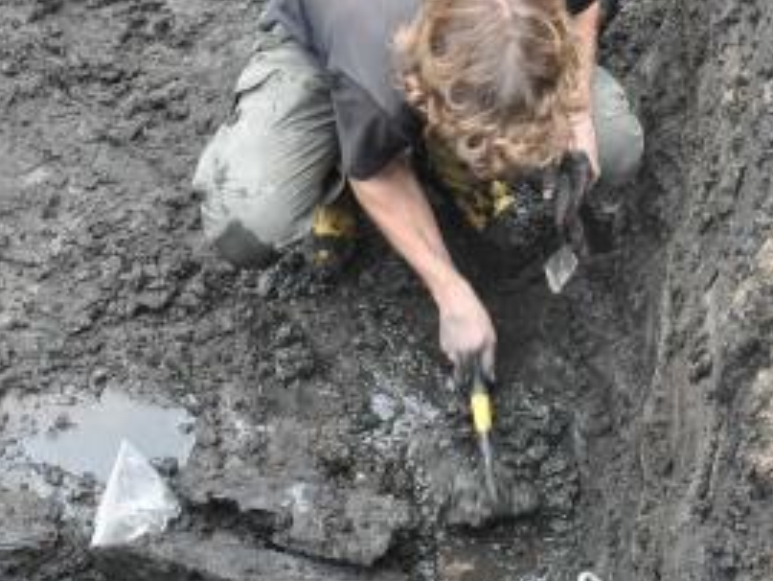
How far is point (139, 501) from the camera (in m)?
3.77
